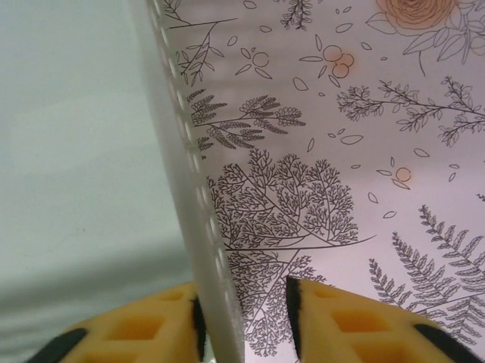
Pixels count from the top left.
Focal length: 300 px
1. Do you need to move left to be aligned with the wallpaper at column 337, row 111? True or false?
False.
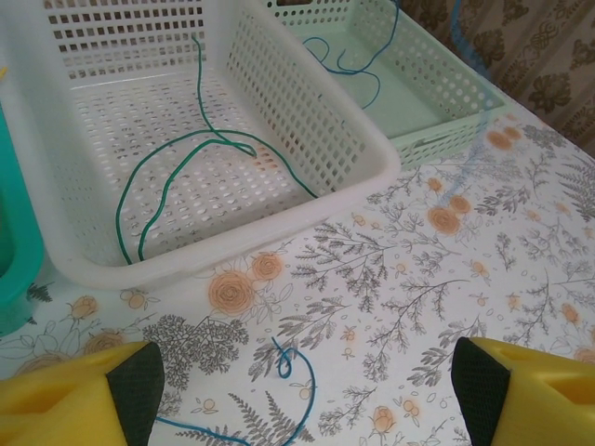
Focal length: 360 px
2. Do you need to move left to be aligned with the white basket at column 98, row 90? True or false?
True.
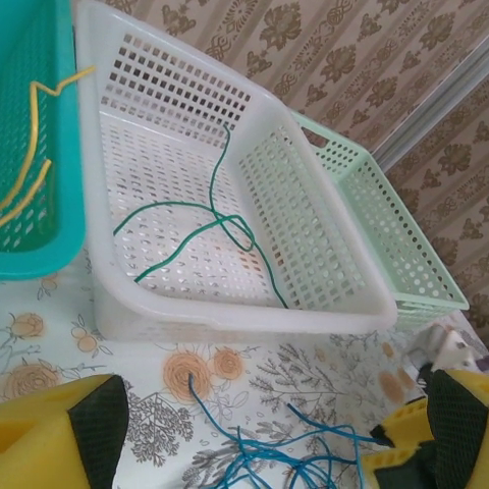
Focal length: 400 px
3. Do you need to move left to be aligned with the white basket at column 157, row 104? True or false?
True.
